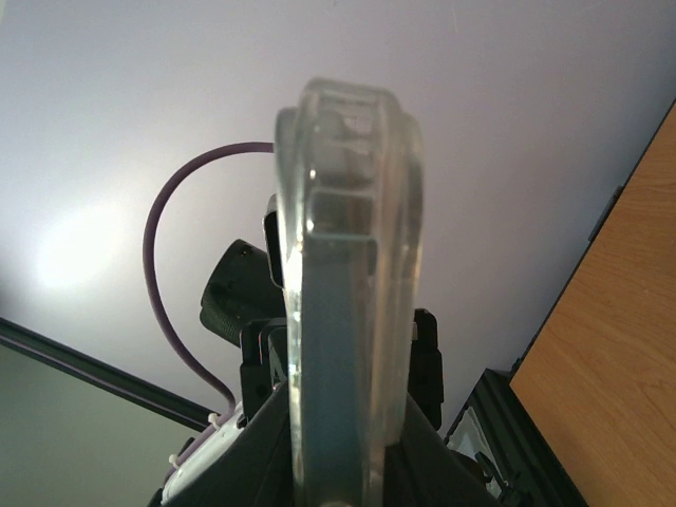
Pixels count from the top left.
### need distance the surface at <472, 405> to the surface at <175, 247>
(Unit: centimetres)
54.1 cm.

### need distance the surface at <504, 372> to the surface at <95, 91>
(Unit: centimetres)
77.7 cm.

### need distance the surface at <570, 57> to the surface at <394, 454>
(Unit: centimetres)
66.8 cm.

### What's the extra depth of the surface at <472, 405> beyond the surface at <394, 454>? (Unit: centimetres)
59.6 cm.

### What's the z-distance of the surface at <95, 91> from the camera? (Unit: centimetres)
62.3 cm.

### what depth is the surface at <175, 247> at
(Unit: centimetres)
66.4 cm.

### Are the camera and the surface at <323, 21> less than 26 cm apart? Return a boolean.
False

